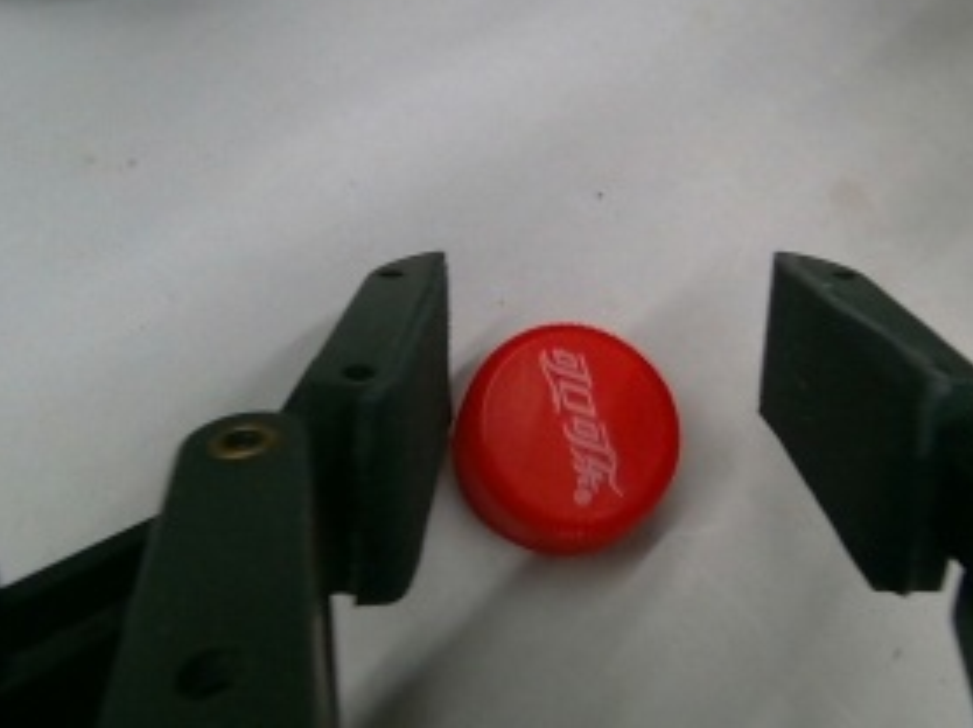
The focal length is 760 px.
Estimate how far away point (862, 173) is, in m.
0.140
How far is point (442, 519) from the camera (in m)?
0.099
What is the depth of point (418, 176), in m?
0.123
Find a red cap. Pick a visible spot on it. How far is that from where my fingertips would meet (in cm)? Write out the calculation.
Where the fingertips would meet: pixel (625, 351), depth: about 11.2 cm
Red cap: pixel (568, 421), depth: about 9.2 cm
Ahead = object depth - fingertip depth = 9.2 - 11.2 = -2.0 cm
Right of the fingertips: about -0.9 cm
Down from the fingertips: about 0.7 cm
Total distance = sqrt(ahead^2 + right^2 + down^2) = sqrt((-2.0)^2 + (-0.9)^2 + 0.7^2) = 2.3 cm
